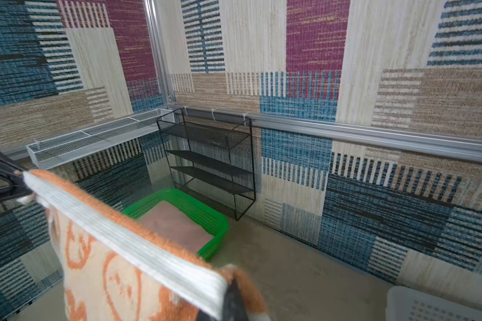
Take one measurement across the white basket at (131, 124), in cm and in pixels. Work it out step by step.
Actual span ≈ 8.9 cm
Opposite edges: (97, 124), (104, 149)
Span in the image = √((104 − 97)² + (149 − 124)²) = 26 px
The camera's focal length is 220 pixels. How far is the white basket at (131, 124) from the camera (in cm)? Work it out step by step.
Depth = focal length × actual span / span in the image = 220 × 8.9 / 26 = 75.3 cm
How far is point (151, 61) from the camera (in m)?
0.83
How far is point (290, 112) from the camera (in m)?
0.61
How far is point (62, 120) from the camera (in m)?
0.66
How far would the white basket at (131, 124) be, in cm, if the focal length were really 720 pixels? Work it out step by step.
Depth = focal length × actual span / span in the image = 720 × 8.9 / 26 = 246.5 cm
